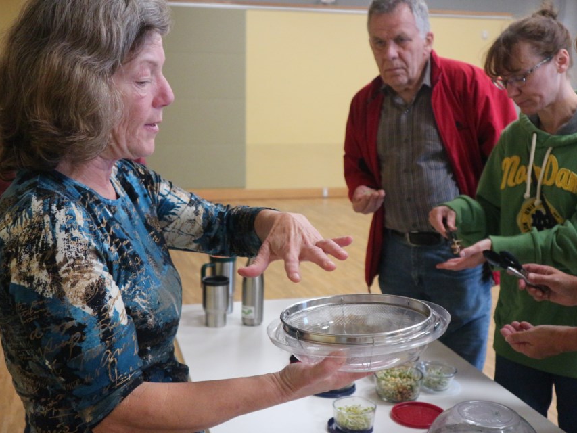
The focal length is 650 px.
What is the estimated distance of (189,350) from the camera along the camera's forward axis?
2.07 meters

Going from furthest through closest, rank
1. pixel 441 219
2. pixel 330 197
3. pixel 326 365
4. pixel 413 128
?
pixel 330 197, pixel 413 128, pixel 441 219, pixel 326 365

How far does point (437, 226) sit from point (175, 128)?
23.9 feet

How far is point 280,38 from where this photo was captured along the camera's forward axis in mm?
9173

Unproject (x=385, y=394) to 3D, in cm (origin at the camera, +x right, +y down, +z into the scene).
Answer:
(25, 45, 167)

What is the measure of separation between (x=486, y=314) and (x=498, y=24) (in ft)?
27.3

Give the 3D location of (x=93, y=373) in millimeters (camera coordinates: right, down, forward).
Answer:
(-293, 237, 986)

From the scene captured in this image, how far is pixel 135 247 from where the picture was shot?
3.98 feet

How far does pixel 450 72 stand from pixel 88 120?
70.2 inches

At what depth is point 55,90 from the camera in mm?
1056

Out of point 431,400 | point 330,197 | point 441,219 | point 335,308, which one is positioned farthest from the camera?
point 330,197

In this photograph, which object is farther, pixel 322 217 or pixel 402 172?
pixel 322 217

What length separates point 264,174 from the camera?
9.46 meters

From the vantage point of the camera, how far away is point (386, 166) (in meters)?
2.63

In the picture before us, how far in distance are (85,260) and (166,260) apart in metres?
0.31

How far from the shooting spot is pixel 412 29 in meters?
2.47

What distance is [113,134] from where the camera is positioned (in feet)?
3.83

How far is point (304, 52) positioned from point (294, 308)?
8448mm

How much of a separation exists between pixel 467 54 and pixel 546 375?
8.59m

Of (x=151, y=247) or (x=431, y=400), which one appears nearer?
(x=151, y=247)

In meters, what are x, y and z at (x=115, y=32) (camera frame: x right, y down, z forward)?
(-0.29, -0.31, 1.09)

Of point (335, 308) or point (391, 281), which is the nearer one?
point (335, 308)

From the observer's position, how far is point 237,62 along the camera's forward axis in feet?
30.1
